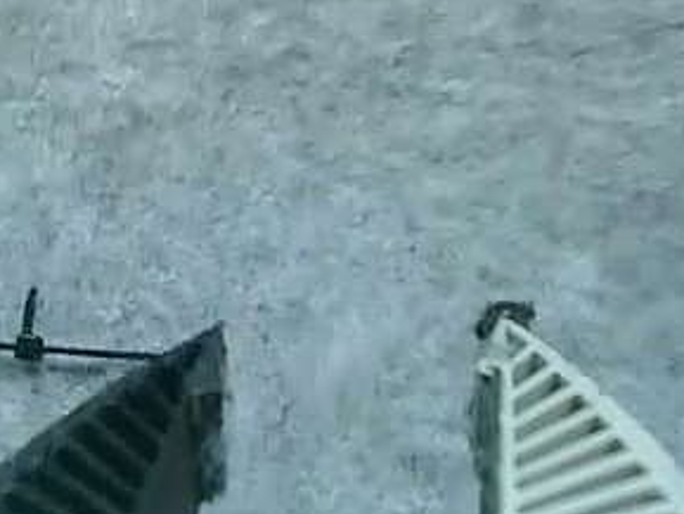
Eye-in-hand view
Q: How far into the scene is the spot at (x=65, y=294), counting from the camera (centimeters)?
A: I'd estimate 20.2 centimeters.
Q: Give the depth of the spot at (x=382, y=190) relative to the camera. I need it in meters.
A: I'd say 0.199 meters.
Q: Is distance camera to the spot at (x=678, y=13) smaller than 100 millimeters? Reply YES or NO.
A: NO.
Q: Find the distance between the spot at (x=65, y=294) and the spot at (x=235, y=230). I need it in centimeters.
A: Just about 3.5 centimeters.
